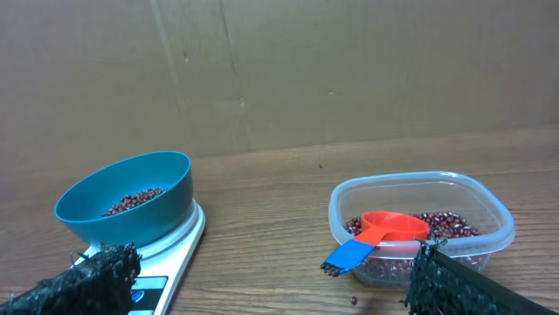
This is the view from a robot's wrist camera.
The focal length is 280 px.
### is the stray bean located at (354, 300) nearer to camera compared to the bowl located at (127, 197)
yes

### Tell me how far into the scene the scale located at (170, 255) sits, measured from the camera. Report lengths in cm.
34.6 cm

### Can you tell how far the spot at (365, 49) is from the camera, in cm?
53.8 cm

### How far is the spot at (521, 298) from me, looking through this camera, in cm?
6.1 cm

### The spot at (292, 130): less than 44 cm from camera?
no

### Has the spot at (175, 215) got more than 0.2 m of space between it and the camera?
yes

